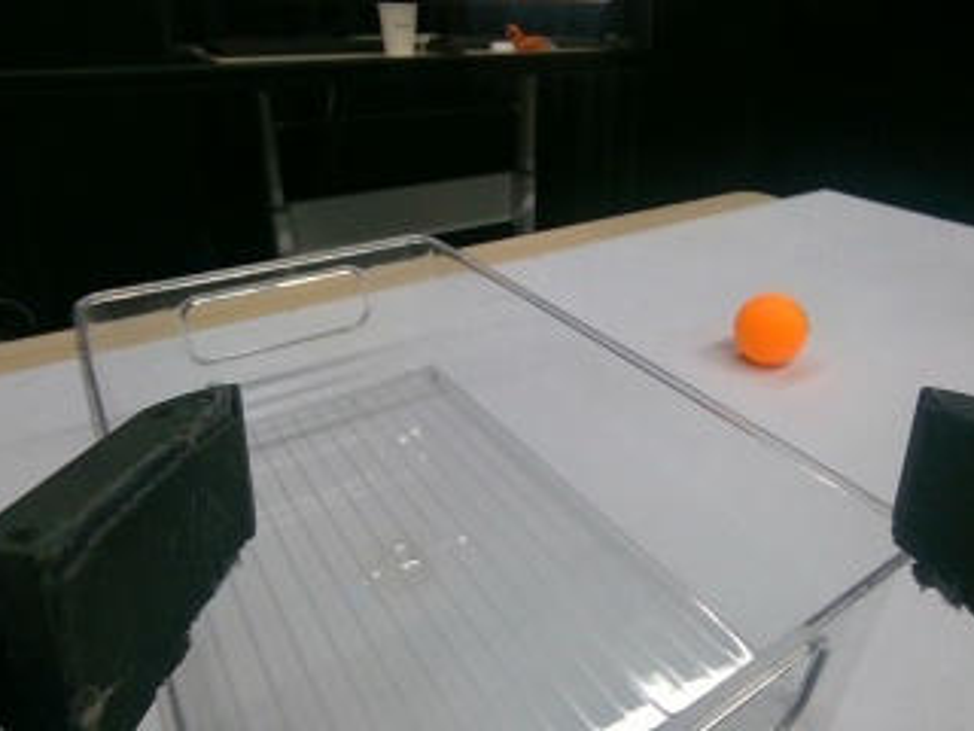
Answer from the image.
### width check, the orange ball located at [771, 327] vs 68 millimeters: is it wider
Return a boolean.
False

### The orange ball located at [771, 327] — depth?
0.367 meters.

